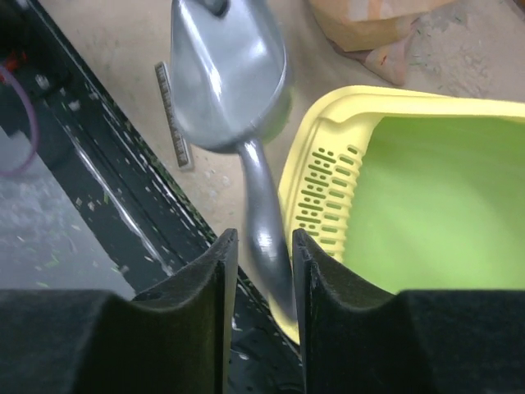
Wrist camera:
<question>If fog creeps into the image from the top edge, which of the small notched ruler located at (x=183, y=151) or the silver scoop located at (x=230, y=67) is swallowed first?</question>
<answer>the silver scoop</answer>
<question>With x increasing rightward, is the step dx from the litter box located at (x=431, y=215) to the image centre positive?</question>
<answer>no</answer>
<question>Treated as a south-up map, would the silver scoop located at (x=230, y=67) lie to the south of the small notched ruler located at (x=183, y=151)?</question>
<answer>yes</answer>
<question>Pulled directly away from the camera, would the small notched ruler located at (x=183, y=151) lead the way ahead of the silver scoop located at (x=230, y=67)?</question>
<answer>yes</answer>
